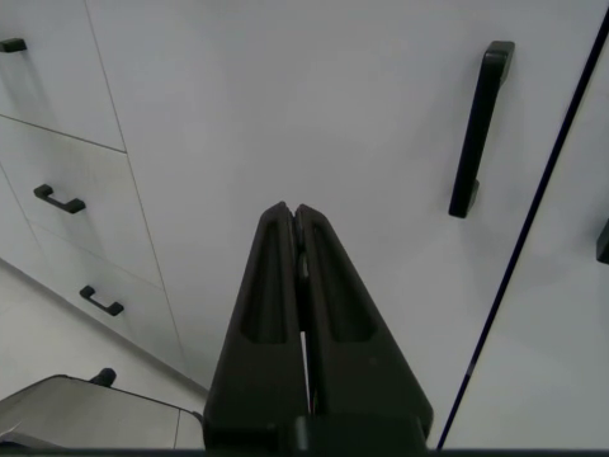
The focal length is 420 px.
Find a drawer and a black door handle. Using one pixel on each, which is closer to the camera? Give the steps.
Drawer: pixel (47, 159), depth ~ 59.5 cm
Black door handle: pixel (499, 52), depth ~ 20.1 cm
Comparison: 20.1 < 59.5
Answer: black door handle
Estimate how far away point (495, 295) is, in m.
0.301
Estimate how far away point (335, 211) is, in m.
0.341
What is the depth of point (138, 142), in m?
0.444
